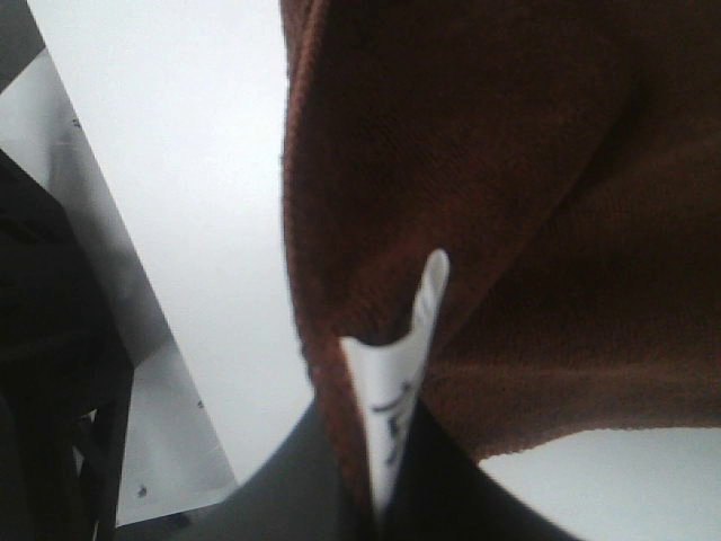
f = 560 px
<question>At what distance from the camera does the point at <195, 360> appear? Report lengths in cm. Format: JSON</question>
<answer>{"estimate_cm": 19.1}</answer>
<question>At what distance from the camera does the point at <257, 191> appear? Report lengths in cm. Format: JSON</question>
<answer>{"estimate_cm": 17.6}</answer>
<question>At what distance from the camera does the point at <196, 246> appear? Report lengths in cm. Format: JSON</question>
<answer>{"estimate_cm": 18.3}</answer>
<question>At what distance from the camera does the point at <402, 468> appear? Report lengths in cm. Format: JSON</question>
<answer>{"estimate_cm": 7.6}</answer>
